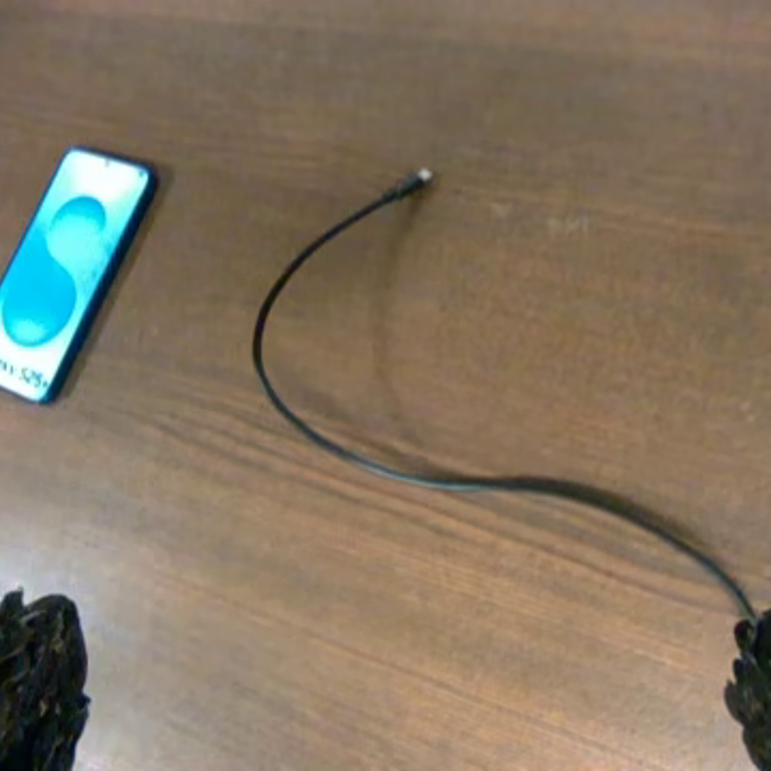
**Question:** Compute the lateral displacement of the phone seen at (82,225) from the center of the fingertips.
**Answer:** left: 216 mm

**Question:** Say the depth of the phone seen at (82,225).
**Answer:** 434 mm

